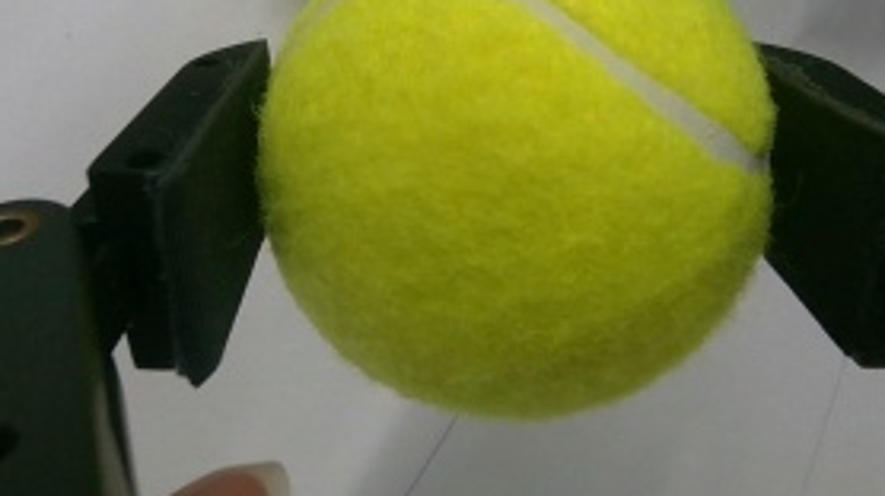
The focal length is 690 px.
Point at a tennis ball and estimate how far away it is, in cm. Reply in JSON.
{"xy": [510, 166], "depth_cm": 7.8}
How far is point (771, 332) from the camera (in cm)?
21.9
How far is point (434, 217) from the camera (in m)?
0.08
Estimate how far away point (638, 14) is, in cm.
8.1
